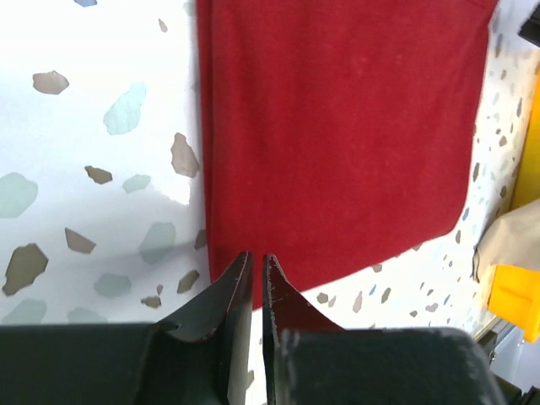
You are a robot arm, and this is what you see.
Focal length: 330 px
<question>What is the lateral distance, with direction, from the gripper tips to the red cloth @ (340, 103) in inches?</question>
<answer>1.9 inches to the right.</answer>
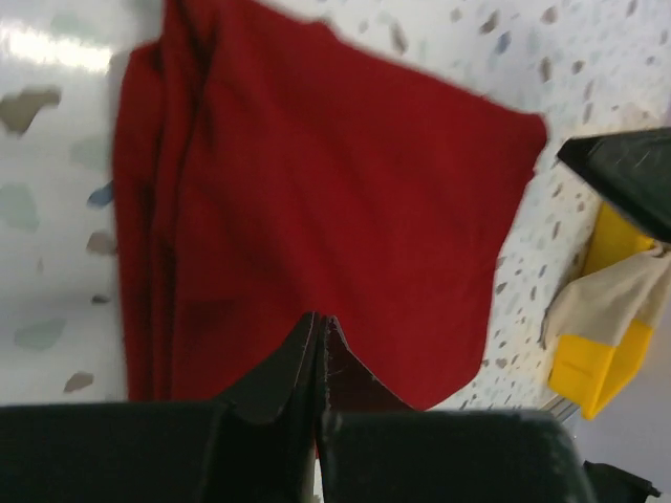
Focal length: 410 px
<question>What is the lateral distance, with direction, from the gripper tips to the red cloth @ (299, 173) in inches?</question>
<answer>0.4 inches to the left.</answer>
